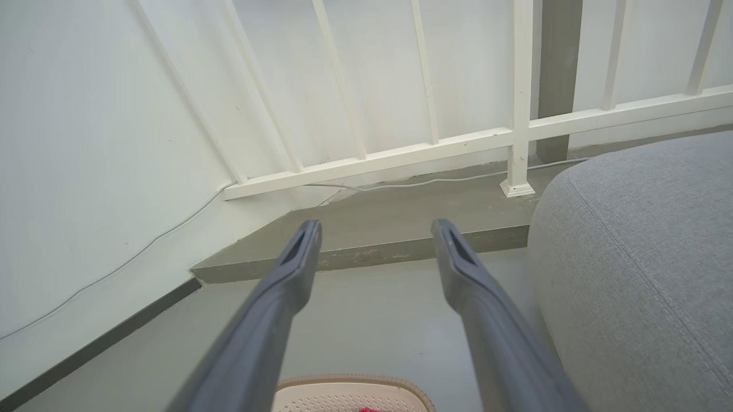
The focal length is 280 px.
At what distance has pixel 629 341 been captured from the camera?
230 millimetres

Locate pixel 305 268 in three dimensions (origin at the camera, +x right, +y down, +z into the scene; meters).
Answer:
(-0.019, 0.020, 0.086)

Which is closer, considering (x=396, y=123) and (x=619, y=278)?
(x=619, y=278)

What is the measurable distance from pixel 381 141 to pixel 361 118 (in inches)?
4.07

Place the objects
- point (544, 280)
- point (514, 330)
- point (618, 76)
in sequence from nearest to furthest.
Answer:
point (514, 330)
point (544, 280)
point (618, 76)

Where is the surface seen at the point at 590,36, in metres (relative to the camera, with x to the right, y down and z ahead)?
(0.570, -0.427, 0.689)

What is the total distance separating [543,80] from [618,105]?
25.3 centimetres

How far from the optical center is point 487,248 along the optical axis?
0.69 meters

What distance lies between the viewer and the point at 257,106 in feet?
2.75

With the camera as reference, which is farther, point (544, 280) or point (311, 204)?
point (311, 204)

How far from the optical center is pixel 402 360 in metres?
0.54

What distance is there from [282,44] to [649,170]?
0.88 metres

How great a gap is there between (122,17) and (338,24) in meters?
0.51

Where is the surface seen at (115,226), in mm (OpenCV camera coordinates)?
(-657, 60, 715)

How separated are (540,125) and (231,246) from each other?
0.95m

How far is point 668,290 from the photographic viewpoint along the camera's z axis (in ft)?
0.70

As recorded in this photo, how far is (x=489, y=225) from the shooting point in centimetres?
67.5

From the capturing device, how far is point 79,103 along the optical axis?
600 millimetres

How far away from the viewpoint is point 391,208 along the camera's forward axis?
84.8 centimetres

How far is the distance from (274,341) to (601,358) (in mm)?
340

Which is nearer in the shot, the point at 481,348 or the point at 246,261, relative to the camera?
the point at 481,348

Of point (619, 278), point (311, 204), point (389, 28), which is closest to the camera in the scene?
point (619, 278)

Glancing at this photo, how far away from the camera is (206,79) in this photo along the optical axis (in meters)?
0.74
